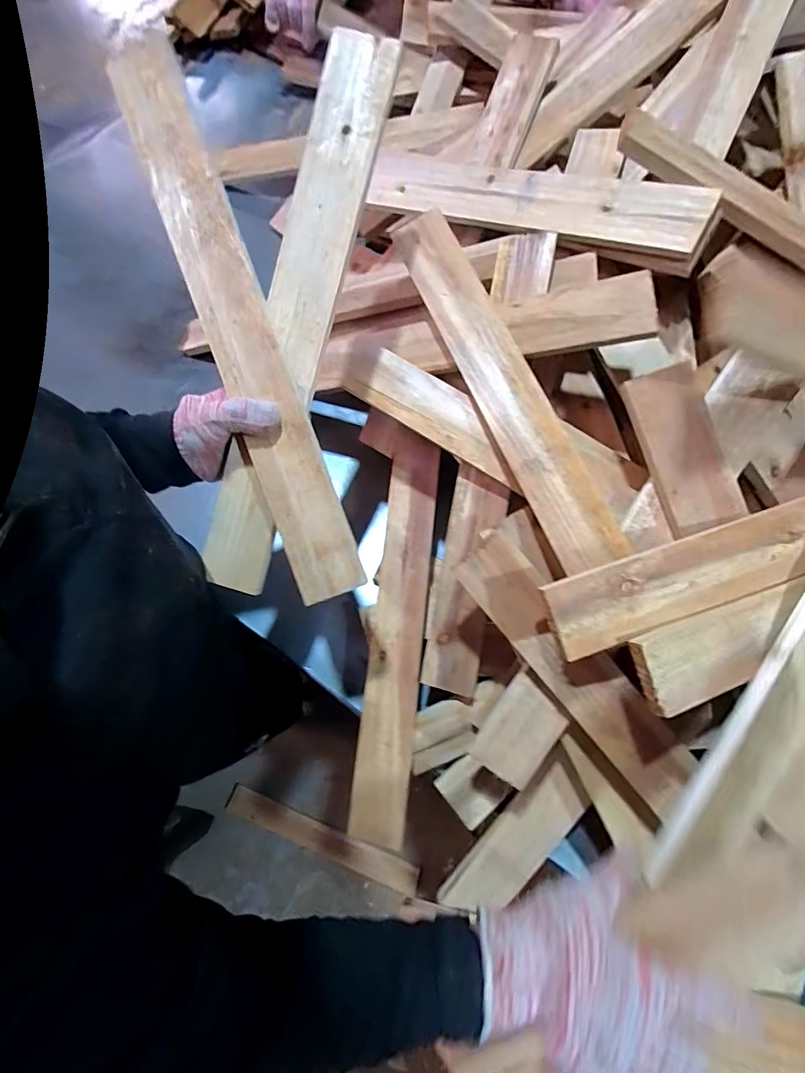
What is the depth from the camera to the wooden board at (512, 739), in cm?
43.3
